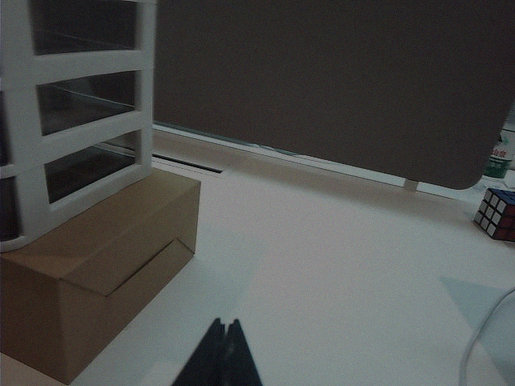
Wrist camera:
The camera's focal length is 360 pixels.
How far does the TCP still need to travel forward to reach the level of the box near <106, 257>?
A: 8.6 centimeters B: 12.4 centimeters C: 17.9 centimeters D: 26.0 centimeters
B
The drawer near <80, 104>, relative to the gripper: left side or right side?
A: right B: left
B
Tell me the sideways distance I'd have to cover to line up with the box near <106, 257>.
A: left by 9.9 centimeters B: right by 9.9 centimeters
A
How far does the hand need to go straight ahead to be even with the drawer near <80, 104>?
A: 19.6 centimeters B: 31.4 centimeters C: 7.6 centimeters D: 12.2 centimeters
A
